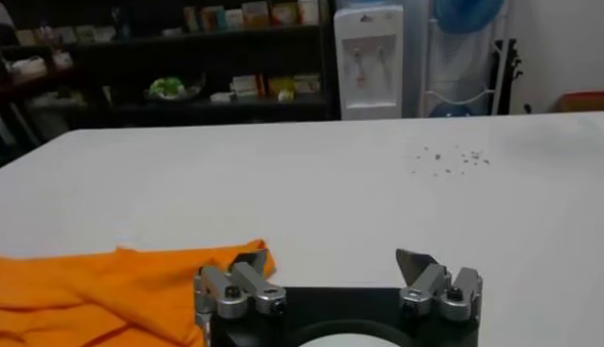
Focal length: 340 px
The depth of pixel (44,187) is 2.0 ft.
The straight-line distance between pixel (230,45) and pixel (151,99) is 2.0 ft.
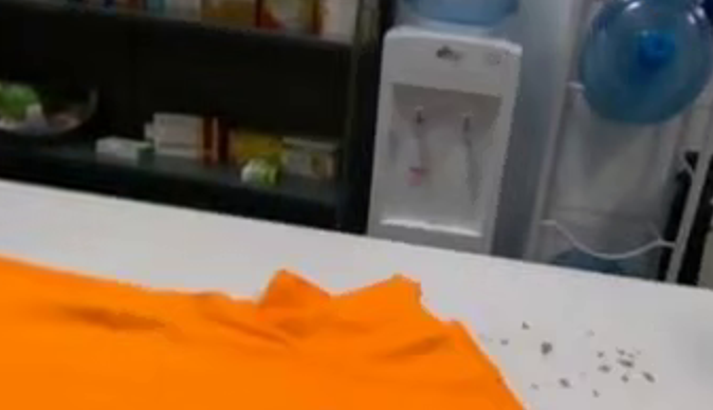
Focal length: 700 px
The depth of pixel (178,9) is 6.2 ft.
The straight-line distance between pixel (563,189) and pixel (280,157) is 2.5 ft.
